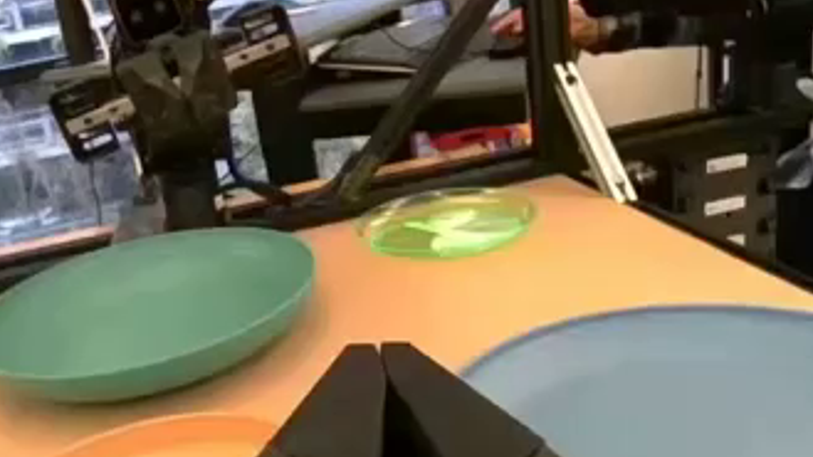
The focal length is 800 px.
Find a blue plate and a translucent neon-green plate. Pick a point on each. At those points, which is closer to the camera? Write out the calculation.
Blue plate: pixel (794, 428), depth ≈ 35.3 cm
Translucent neon-green plate: pixel (443, 223), depth ≈ 71.5 cm
Comparison: 35.3 < 71.5
Answer: blue plate
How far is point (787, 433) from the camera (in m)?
0.351
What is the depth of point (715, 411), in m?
0.377
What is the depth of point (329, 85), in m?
1.147
